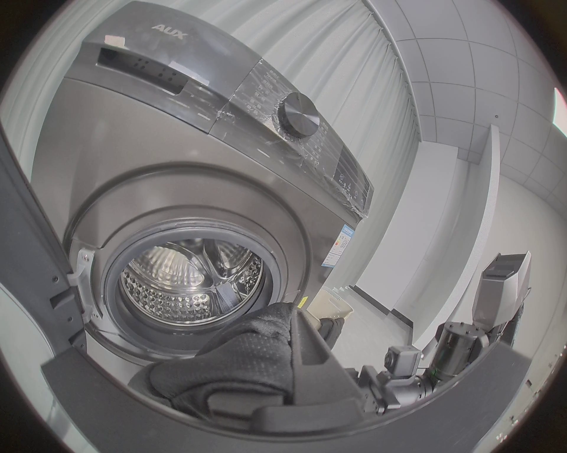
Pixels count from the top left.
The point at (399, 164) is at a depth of 63.5 inches.
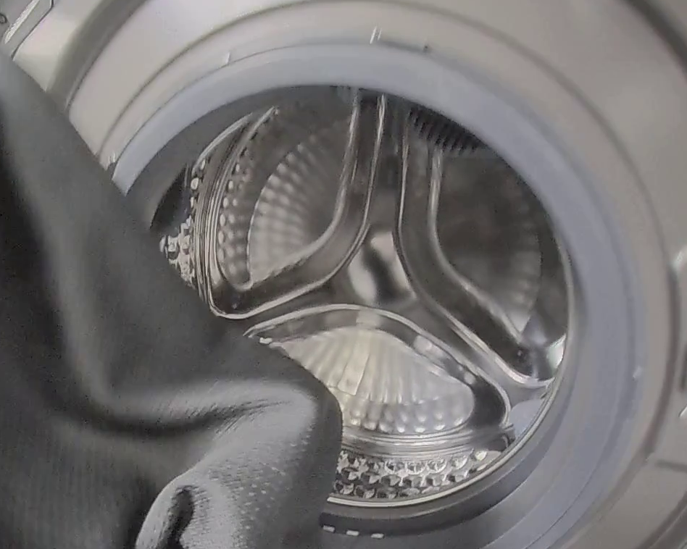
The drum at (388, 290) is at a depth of 18.3 inches.
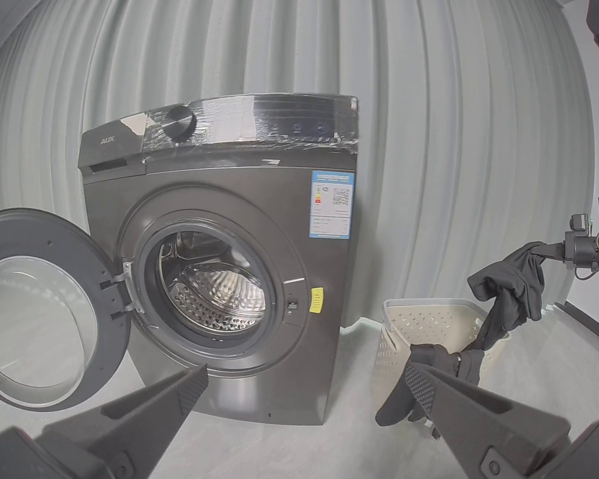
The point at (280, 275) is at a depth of 15.5 inches.
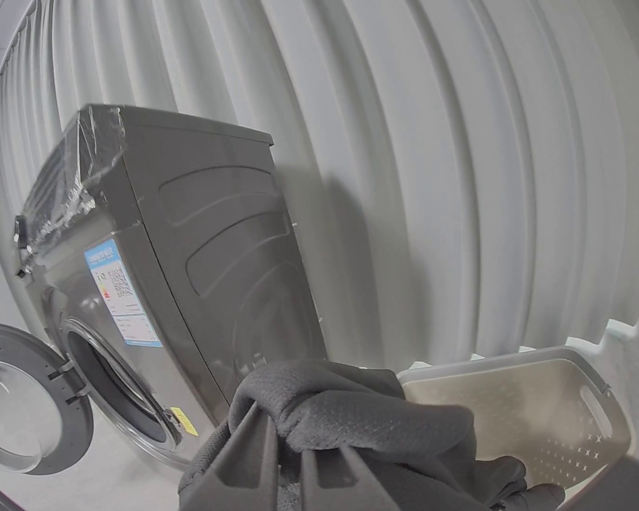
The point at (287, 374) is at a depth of 3.2 inches.
